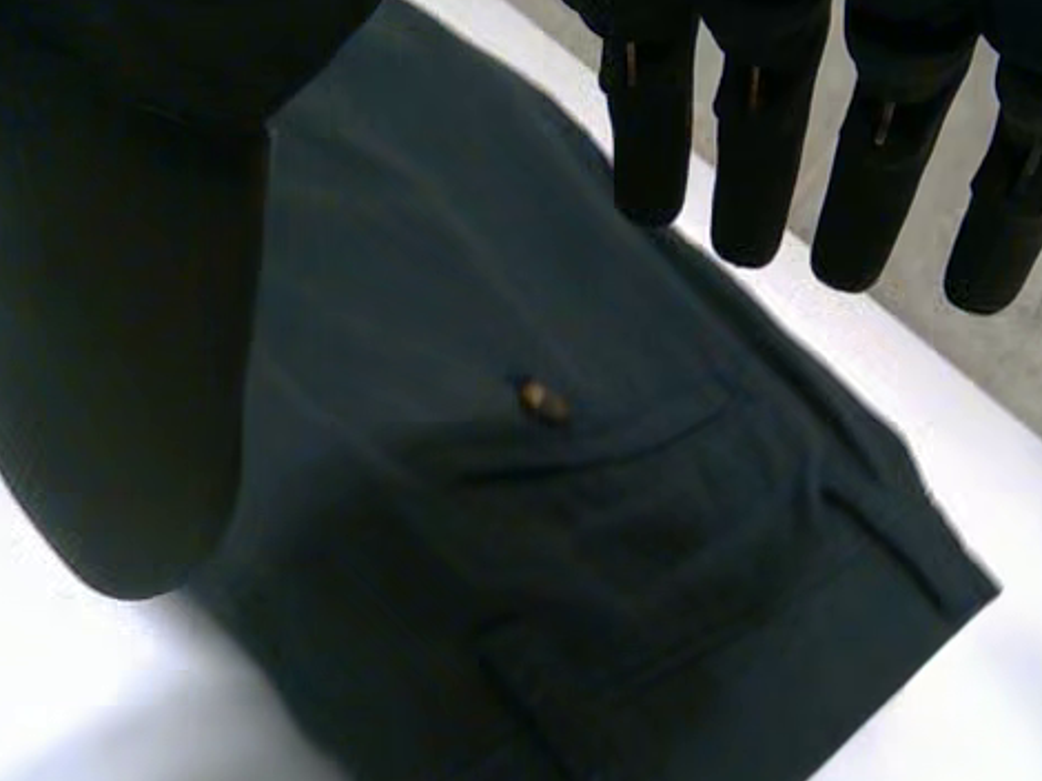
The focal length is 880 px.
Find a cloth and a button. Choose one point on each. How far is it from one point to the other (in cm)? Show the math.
Cloth: at (577, 560), depth: about 20.7 cm
Button: at (542, 404), depth: about 24.3 cm
Offset in the image plane: about 4.3 cm
Depth offset = 24.3 - 20.7 = 3.6 cm
Straight-line distance = sqrt(offset in the image plane^2 + depth offset^2) = sqrt(4.3^2 + 3.6^2) = 5.6 cm
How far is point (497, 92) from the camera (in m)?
0.341
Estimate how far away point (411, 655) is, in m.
0.177
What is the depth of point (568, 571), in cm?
20.3
